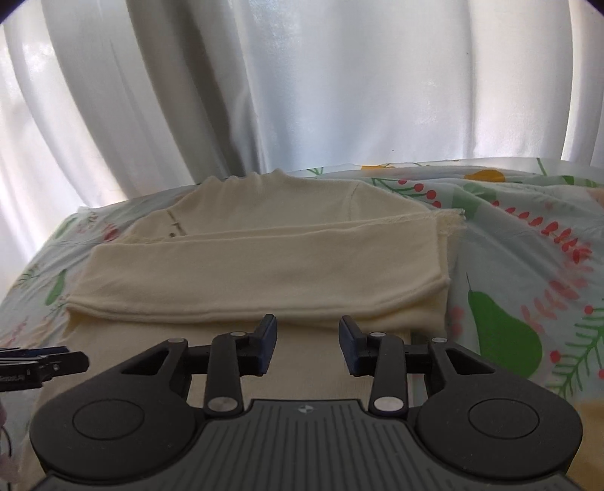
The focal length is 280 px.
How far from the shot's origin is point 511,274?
0.195m

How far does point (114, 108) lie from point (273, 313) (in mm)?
475

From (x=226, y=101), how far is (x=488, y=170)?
1.348ft

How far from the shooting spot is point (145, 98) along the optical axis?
357 mm

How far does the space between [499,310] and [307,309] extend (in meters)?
0.149

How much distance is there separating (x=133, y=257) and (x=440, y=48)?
0.475 metres

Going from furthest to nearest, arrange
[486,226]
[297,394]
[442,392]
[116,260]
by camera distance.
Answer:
[116,260] > [486,226] > [297,394] > [442,392]

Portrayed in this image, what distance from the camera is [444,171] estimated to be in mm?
354

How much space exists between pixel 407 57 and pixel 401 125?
4.21 inches

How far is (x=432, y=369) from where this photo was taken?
0.079m

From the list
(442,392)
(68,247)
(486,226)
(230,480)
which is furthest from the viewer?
(68,247)

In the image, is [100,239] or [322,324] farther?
[100,239]

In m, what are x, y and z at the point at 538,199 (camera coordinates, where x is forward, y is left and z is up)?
(0.231, -0.261, 0.063)

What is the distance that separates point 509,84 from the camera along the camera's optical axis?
0.866 ft

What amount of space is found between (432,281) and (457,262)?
0.071m

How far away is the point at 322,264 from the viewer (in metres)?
0.237

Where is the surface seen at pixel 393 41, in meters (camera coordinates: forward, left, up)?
(0.277, -0.114, 0.282)

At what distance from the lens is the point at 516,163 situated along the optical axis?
1.077 ft

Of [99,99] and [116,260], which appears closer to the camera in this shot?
[116,260]

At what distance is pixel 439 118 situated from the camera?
0.343m

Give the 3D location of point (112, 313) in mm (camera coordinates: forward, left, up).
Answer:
(241, 204, -61)

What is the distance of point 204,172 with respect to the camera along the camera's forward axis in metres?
0.460

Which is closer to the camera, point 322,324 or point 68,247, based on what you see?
point 322,324
